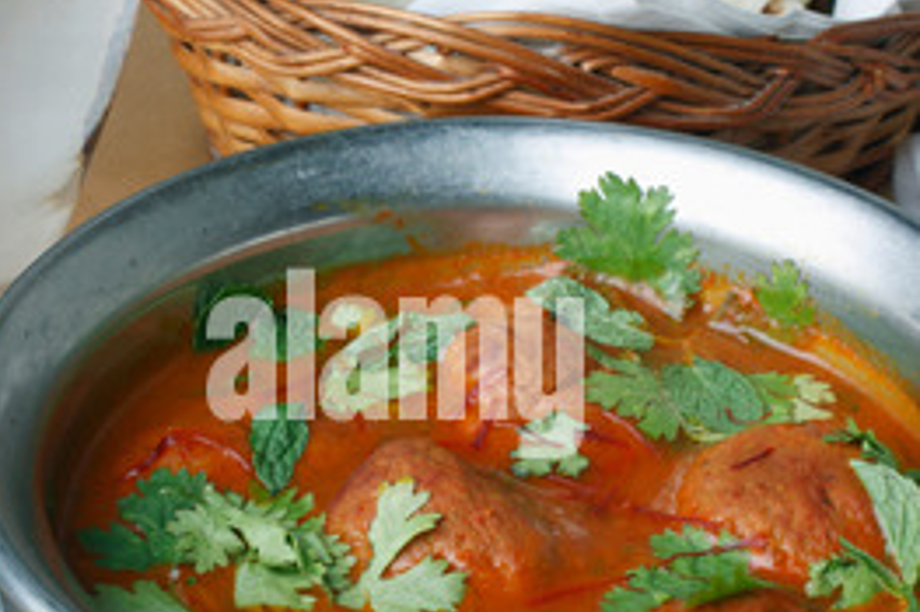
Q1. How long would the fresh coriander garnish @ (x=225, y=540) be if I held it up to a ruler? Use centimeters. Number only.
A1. 4.7

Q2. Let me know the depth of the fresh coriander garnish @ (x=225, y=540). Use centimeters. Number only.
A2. 48.2

